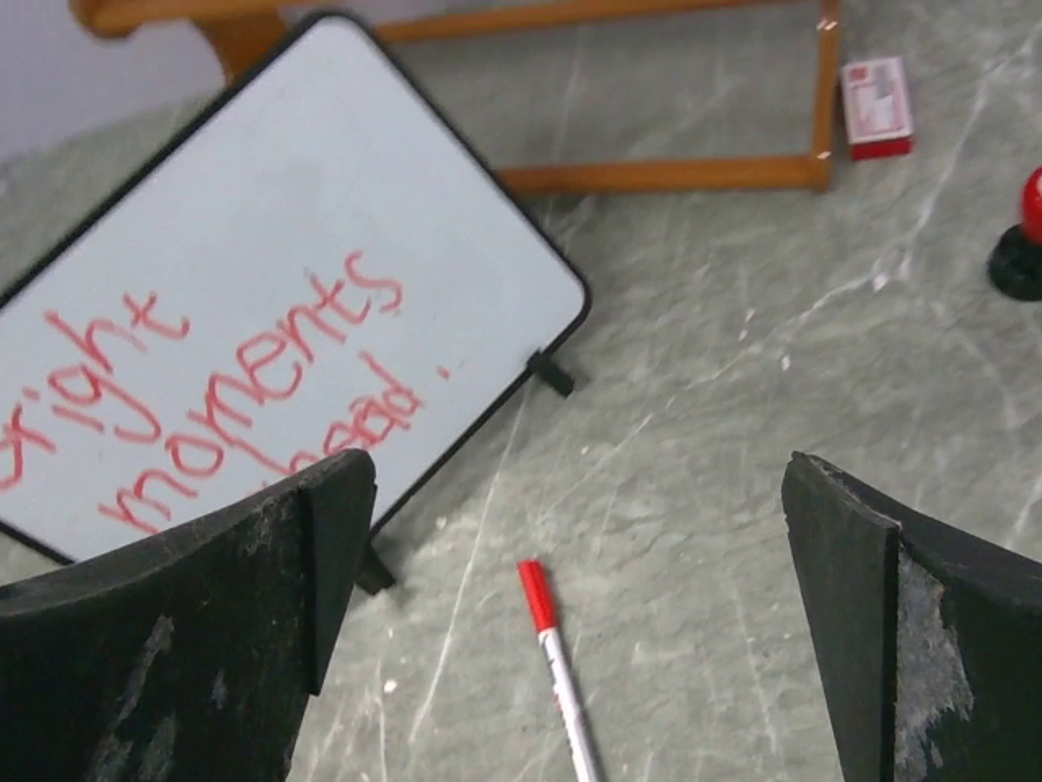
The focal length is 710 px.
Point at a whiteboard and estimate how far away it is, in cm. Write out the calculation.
Location: (297, 305)
Opposite edges: (39, 548), (471, 153)
Size in the image = √((471 − 39)² + (548 − 153)²) = 585 px
True size ≈ 29.3 cm
Depth = focal length × true size / size in the image = 710 × 29.3 / 585 = 35.6 cm
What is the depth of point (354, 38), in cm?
34.2
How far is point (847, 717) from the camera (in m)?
0.113
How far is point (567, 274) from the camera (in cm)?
41.6
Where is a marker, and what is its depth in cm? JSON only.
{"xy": [533, 574], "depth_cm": 39.0}
